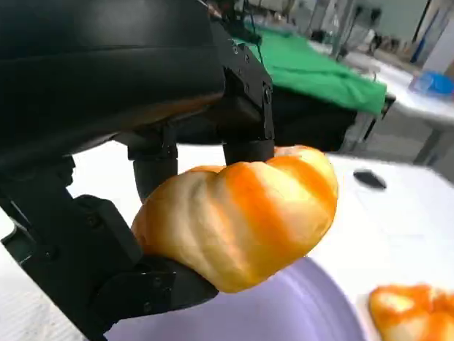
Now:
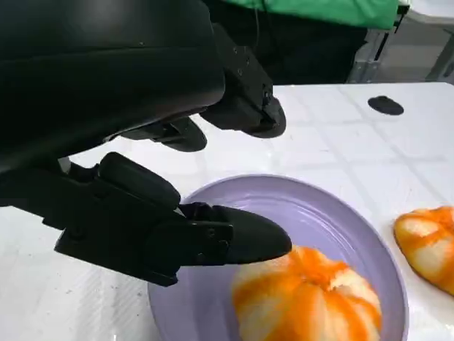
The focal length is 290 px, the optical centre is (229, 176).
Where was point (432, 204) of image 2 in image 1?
[408, 280]
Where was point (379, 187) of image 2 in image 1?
[357, 256]
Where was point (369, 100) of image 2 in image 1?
[355, 172]
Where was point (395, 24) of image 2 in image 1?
[382, 112]
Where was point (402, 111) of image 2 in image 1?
[385, 187]
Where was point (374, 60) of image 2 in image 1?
[363, 140]
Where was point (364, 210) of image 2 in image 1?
[339, 277]
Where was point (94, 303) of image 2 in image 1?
[24, 337]
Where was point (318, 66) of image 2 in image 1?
[310, 138]
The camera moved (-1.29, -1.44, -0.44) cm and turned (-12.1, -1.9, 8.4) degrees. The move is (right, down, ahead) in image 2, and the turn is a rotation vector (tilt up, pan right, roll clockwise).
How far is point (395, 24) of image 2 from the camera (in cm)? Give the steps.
In image 1: (382, 112)
Lens distortion: small
Corrected for the turn = (382, 112) rotated by (12.1, 1.9, -8.4) degrees = (391, 16)
Parallax in y = 16 - 24 = -8 px, too small to triangulate
Depth by eye ≈ 69.1 cm
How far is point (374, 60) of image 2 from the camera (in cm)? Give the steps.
In image 1: (363, 140)
Lens distortion: small
Corrected for the turn = (363, 140) rotated by (12.1, 1.9, -8.4) degrees = (371, 52)
Parallax in y = 52 - 60 = -8 px, too small to triangulate
Depth by eye ≈ 74.8 cm
